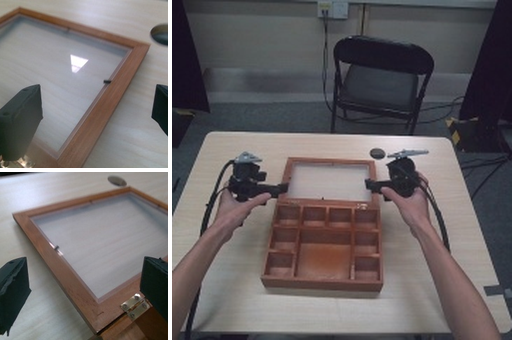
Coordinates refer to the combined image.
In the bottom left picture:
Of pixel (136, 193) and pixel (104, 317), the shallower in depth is pixel (104, 317).
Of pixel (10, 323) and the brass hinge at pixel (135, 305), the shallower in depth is pixel (10, 323).
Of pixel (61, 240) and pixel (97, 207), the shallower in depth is pixel (61, 240).
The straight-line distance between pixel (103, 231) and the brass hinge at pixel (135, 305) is 0.148m.
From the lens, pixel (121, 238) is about 0.263m away.
